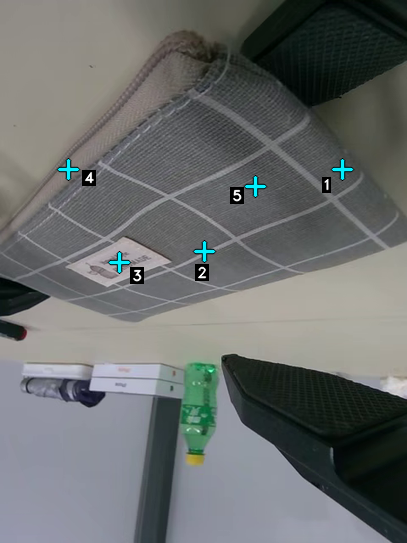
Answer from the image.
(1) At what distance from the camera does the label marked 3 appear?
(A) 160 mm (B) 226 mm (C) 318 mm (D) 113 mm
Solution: A
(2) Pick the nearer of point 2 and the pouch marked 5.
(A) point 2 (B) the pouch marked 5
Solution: B
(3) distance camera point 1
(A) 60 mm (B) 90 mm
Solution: B
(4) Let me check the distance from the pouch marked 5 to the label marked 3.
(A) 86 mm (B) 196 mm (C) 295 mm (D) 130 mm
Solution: A
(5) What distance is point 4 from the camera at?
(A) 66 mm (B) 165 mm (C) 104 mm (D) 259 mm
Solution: C
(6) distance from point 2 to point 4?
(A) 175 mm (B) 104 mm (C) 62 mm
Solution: C
